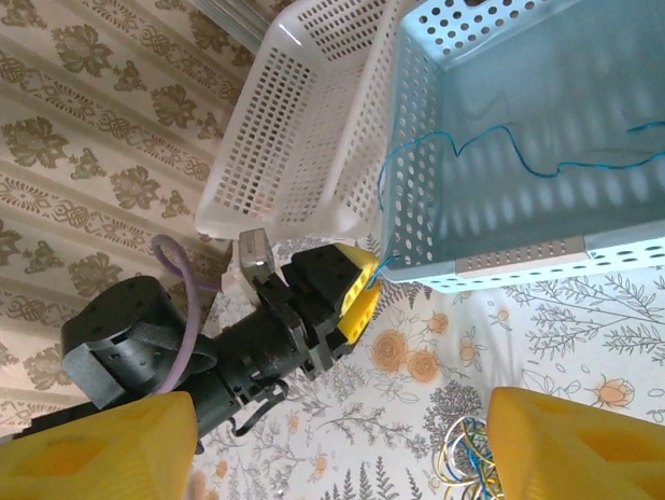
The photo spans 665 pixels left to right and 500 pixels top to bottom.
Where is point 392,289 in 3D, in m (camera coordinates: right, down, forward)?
(0.060, 0.039, 0.421)

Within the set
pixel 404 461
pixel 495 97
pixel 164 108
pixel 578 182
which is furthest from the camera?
pixel 164 108

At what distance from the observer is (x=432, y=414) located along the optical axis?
34.5cm

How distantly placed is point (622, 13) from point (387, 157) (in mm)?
228

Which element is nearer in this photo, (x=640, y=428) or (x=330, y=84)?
(x=640, y=428)

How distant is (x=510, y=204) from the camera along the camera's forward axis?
35.8 centimetres

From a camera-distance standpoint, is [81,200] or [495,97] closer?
[495,97]

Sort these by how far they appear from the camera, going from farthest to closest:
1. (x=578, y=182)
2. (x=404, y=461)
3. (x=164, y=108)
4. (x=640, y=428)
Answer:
1. (x=164, y=108)
2. (x=404, y=461)
3. (x=578, y=182)
4. (x=640, y=428)

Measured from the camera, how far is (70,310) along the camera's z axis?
604 mm

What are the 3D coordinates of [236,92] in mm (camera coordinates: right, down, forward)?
(-164, -268, 715)

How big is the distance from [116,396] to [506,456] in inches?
9.57

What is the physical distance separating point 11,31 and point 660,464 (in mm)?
709

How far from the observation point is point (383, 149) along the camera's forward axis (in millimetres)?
440

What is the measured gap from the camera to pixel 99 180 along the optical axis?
605mm

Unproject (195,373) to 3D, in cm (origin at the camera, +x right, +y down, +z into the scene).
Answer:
(-9.1, 8.2, 28.0)

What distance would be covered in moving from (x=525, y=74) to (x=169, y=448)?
0.432 m

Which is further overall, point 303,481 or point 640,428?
point 303,481

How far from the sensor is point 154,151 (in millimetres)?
646

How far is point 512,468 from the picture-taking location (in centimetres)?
8.3

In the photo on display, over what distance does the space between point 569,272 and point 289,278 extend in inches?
7.90

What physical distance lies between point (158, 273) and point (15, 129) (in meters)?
0.268

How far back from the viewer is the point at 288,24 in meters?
0.595

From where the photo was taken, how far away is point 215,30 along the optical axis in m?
0.677
